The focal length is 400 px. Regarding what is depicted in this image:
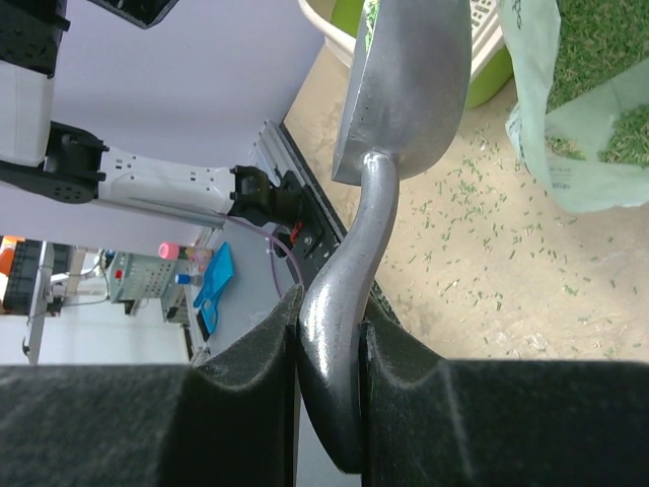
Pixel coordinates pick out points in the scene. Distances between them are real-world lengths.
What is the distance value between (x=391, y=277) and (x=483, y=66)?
0.285 meters

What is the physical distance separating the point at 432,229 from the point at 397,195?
0.396 m

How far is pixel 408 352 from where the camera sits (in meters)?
0.084

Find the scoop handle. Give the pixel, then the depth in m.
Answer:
[340, 335], 0.101 m

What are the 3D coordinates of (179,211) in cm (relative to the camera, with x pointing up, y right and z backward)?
(9.3, -37.9, -99.7)

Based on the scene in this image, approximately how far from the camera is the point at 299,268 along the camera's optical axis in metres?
0.731

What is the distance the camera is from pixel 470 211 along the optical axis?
0.474 m

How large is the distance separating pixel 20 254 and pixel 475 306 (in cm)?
354.7

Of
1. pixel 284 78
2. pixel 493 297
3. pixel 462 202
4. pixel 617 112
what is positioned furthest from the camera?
pixel 284 78

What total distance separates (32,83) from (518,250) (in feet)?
1.700

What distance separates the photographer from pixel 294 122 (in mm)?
854

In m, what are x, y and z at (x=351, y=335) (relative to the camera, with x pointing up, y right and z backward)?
(-0.022, 0.005, -0.102)

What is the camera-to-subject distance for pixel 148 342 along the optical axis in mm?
3043

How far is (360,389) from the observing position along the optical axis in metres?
0.099

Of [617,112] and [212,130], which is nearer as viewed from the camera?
[617,112]

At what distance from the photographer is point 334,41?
1.681ft

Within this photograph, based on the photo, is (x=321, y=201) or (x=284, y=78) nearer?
(x=321, y=201)

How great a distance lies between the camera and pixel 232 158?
976mm
